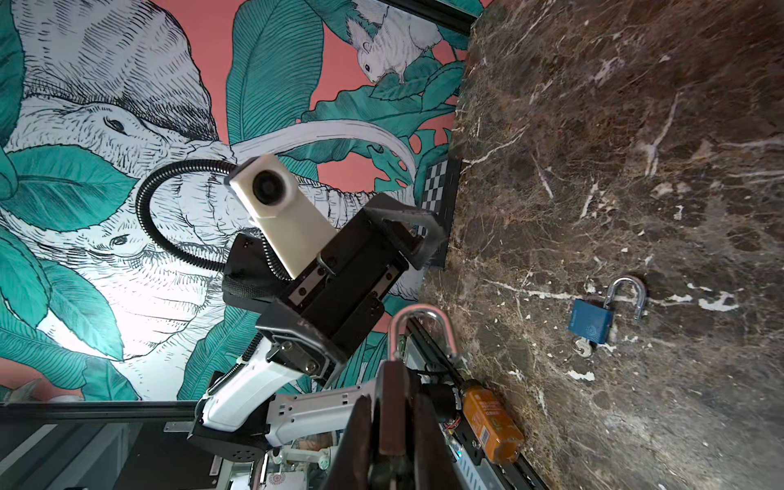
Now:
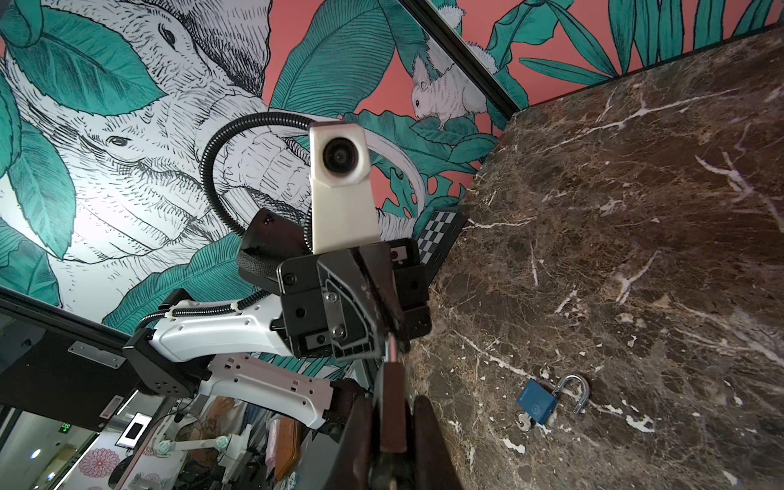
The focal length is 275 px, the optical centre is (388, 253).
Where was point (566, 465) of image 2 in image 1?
[645, 377]
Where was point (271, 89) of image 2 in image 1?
[225, 126]
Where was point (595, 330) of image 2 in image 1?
[631, 218]
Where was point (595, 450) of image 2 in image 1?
[673, 351]
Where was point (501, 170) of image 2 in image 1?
[478, 93]
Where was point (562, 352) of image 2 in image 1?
[602, 257]
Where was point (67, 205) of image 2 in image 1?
[106, 314]
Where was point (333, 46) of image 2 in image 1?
[263, 55]
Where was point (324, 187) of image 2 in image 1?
moved
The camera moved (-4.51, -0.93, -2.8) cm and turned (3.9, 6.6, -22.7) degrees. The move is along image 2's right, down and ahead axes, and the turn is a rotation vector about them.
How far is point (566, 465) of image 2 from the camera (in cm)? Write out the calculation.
In image 1: (645, 377)
Lens distortion: small, but non-square pixels can throw off triangulation
Depth ≈ 28.8 cm
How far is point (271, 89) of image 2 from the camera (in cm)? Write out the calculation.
In image 1: (225, 126)
Lens distortion: small, but non-square pixels can throw off triangulation
Depth ≈ 62.8 cm
